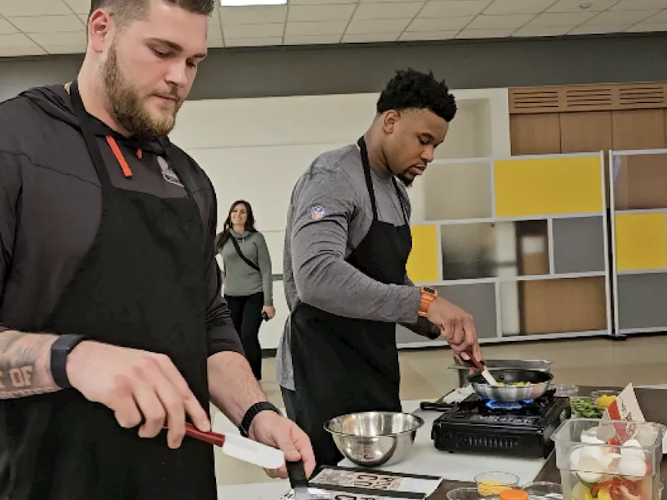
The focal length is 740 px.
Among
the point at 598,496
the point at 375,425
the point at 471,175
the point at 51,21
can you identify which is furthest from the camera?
the point at 471,175

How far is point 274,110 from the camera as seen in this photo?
25.2 feet

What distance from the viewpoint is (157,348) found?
114 centimetres

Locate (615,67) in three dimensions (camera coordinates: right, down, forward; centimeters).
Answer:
(315, -205, 853)

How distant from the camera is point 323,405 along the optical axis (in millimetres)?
2210

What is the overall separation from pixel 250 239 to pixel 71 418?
5116 millimetres

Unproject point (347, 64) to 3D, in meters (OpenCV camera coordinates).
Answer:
(0.15, -2.05, 8.18)

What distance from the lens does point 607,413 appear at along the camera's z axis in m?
1.88

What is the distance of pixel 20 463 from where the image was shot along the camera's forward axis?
3.34 ft

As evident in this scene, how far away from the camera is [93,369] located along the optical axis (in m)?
0.82

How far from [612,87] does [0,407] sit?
8181mm

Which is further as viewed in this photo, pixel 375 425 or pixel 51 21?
pixel 51 21

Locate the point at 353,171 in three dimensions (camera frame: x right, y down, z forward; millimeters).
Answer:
(63, -246, 2329)

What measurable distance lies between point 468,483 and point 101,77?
1120 millimetres

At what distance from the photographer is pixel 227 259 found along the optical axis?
6.10 m

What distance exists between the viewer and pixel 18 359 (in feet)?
2.76

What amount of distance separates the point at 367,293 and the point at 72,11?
17.6 feet

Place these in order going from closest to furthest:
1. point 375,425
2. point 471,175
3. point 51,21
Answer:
point 375,425 < point 51,21 < point 471,175

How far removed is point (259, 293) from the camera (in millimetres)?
6177

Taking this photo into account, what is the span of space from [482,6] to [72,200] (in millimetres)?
6613

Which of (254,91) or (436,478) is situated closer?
(436,478)

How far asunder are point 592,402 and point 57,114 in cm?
182

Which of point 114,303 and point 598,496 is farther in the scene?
point 598,496
